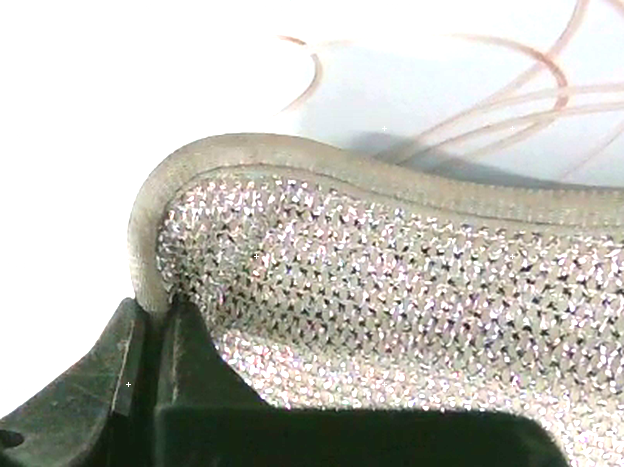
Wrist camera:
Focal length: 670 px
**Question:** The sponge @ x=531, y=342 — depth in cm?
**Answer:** 14.1

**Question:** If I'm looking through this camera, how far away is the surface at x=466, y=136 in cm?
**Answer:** 14.0

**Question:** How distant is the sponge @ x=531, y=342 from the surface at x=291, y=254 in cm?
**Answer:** 5.0

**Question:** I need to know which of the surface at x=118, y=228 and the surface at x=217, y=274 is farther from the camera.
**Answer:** surface at x=118, y=228

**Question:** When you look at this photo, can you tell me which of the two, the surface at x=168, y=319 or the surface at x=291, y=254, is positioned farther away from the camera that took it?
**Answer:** surface at x=291, y=254

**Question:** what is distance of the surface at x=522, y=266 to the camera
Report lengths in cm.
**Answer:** 13.5

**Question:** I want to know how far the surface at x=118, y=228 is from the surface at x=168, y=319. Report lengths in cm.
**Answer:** 8.2

